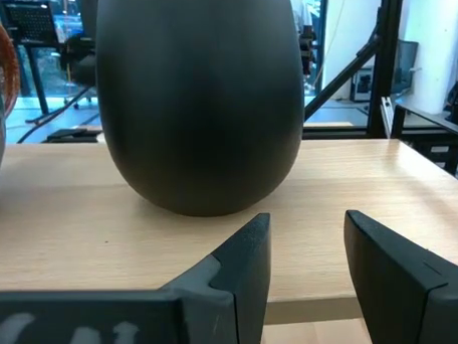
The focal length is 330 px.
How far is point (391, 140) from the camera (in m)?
0.325
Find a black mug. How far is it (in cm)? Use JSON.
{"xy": [201, 97], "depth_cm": 13.6}
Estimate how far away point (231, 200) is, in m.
0.166
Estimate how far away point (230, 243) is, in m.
0.080
